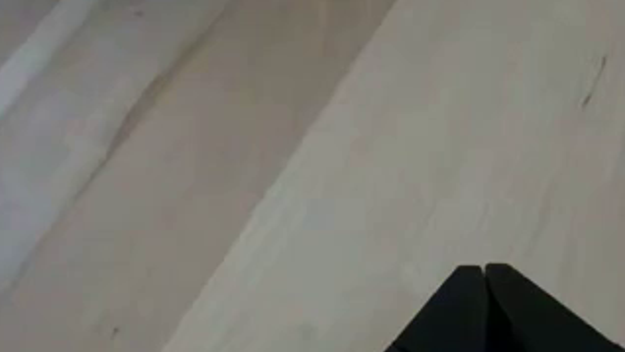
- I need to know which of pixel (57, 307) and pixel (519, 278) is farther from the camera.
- Pixel (57, 307)
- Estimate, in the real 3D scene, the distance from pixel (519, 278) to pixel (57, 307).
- About 14.3 centimetres
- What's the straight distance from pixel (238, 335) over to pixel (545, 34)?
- About 14.4 centimetres
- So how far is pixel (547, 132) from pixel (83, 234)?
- About 14.9 centimetres
